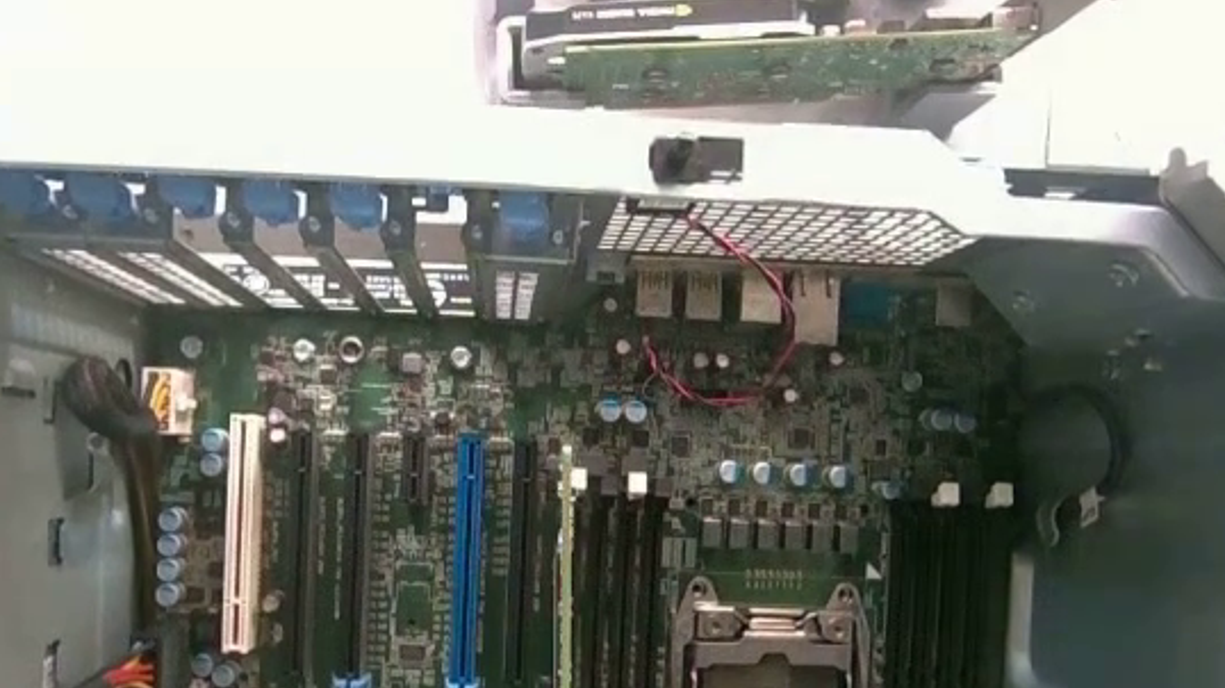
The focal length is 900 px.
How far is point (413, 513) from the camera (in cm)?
33.7
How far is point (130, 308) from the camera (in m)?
0.316
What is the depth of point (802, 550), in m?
0.340
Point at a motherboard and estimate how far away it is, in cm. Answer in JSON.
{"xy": [483, 566], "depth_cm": 33.8}
